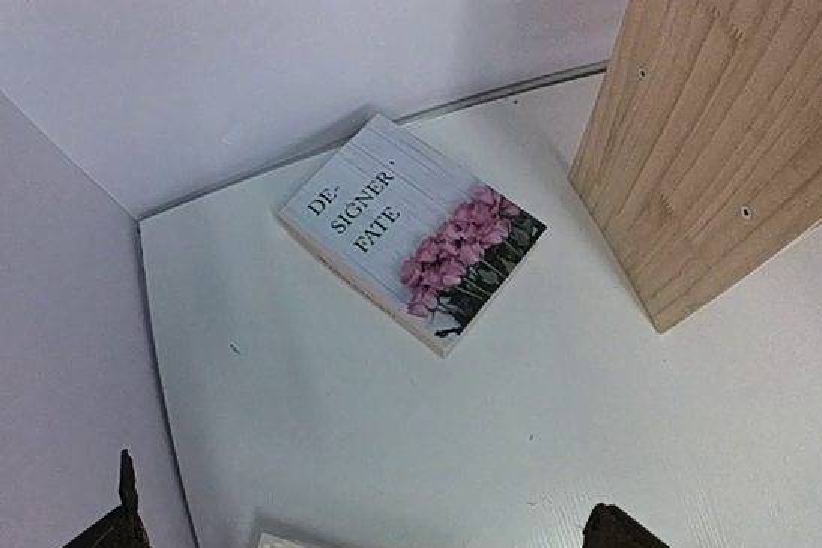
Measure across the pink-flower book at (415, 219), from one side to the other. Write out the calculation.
Real size ≈ 16.1 cm
Edges: (360, 290), (458, 165)
Apparent size = sqrt((458 - 360)^2 + (290 - 165)^2) = 159 px
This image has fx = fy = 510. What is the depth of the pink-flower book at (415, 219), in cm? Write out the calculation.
Depth = focal length * real size / apparent size = 510 * 16.1 / 159 = 51.6 cm
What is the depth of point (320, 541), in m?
0.43
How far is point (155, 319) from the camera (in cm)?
53.4
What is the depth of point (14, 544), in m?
0.23
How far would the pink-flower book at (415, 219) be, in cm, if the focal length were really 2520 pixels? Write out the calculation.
Depth = focal length * real size / apparent size = 2520 * 16.1 / 159 = 255.2 cm
